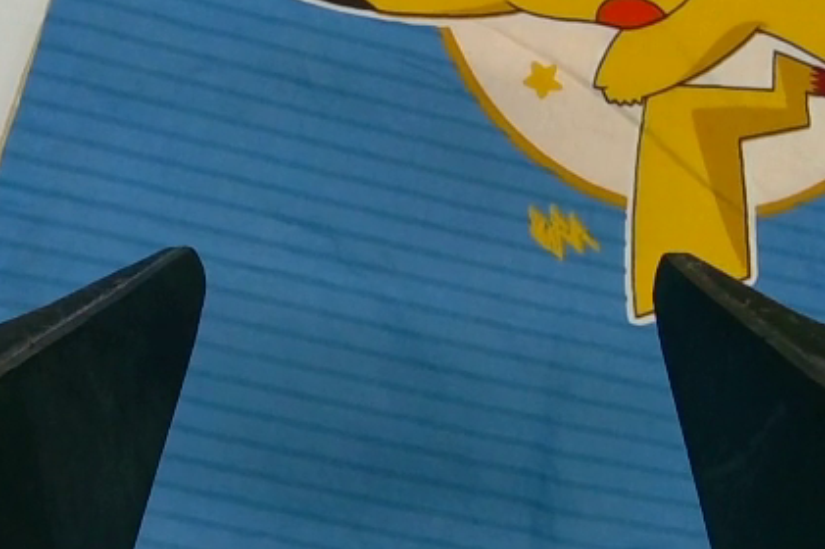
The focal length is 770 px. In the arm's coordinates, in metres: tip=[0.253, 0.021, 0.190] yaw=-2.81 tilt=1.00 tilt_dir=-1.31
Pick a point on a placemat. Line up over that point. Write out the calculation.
Placemat: at (428, 89)
Spot straight below the gripper: (397, 267)
Error right in the image ~ 0.012 m
Error up in the image ~ 0.075 m
Image right, in the arm's axes = (cos(yaw), sin(yaw)) = (cos(-2.81), sin(-2.81)) = (-0.946, -0.326)
Image up, in the arm's axes = (-sin(yaw), cos(yaw)) = (0.326, -0.946)
Move = error right * image right + error up * image up = 0.012 * (-0.946, -0.326) + 0.075 * (0.326, -0.946) = (0.013, -0.075) m
Goal = tip + move = (0.253, 0.021) + (0.013, -0.075) = (0.266, -0.054) m
Length of the move = sqrt(0.013**2 + (-0.075)**2) = 0.076 m
Already lined up (within 0.02 m)? 0.076 >= 0.02, so no
